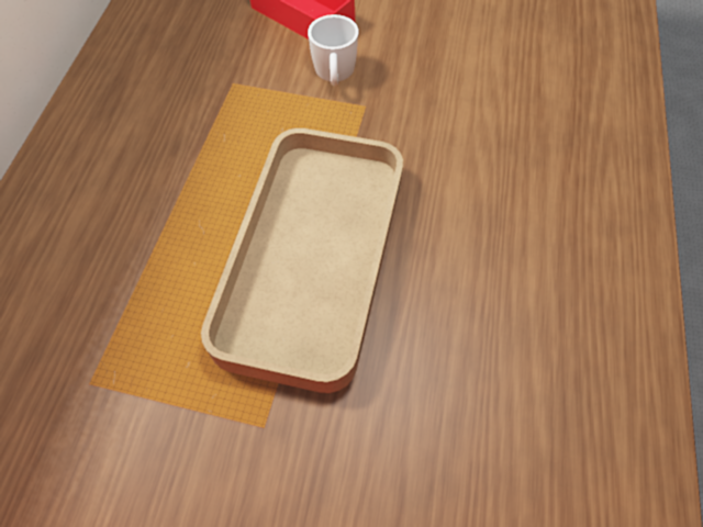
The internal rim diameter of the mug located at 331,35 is 7cm.
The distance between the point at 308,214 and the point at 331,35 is 32cm.
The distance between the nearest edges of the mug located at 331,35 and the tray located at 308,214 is 10cm.
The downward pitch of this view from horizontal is 60 deg.
